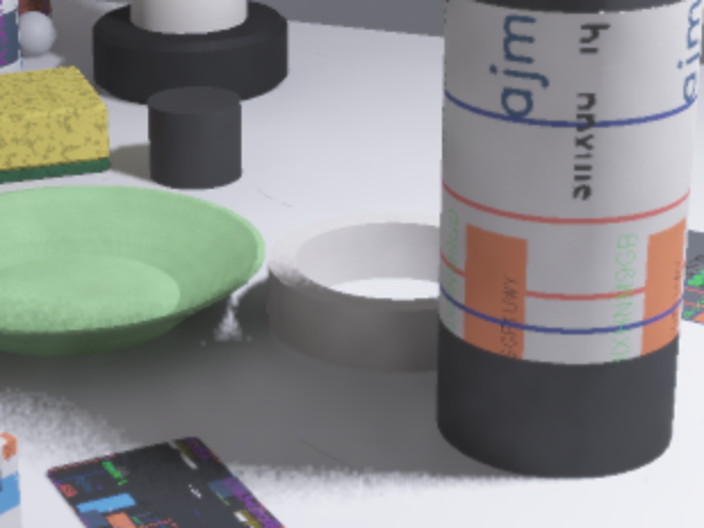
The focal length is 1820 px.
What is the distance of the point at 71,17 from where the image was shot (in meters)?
1.12

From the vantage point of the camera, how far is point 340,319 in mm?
654

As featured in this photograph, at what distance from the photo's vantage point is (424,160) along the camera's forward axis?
2.851 ft

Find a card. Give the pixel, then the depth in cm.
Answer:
[176, 520], 55.6 cm

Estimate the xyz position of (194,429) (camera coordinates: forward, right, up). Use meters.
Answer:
(0.613, -0.053, -0.056)

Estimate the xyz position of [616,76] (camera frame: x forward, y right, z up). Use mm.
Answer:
(538, 75, 54)

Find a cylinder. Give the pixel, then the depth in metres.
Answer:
[194,137], 0.820 metres

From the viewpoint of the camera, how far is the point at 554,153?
1.794 feet

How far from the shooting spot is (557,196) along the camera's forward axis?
0.55 metres

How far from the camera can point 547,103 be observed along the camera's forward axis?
1.777 ft

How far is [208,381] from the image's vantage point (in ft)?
2.12

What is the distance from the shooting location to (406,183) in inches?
33.06
